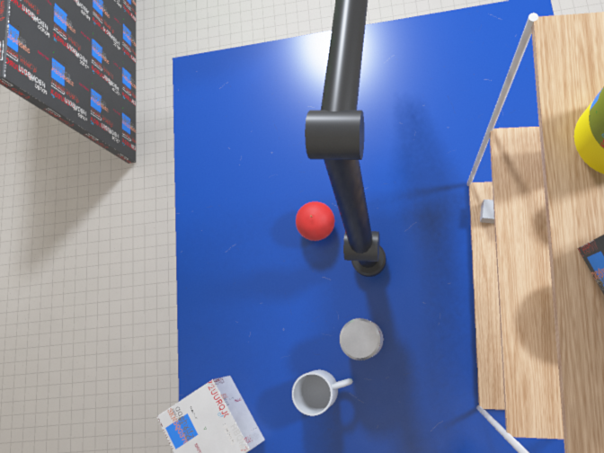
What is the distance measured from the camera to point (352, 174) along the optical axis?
600mm

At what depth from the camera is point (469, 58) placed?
108.4cm

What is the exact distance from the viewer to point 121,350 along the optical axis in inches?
69.82

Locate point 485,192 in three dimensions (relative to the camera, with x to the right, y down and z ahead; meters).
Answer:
(0.377, -0.069, 1.004)

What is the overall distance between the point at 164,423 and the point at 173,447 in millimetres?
44

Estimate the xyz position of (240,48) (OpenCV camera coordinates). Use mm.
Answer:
(-146, -427, 1209)

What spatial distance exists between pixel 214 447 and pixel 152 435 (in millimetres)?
877

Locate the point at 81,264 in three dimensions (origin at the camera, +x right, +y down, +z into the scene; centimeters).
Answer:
(-79.9, 13.8, 187.7)

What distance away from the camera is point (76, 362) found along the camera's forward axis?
1.80 meters

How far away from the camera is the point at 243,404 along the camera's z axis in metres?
1.01

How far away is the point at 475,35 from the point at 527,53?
11.8cm

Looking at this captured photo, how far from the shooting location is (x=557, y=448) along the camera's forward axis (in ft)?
2.92

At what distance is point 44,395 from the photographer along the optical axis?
5.892 ft

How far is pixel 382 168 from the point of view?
3.516 feet

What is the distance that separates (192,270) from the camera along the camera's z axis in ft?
3.65

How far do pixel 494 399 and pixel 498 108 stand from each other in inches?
21.75

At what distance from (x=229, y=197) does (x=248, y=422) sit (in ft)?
1.56

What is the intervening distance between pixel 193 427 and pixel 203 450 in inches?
1.78
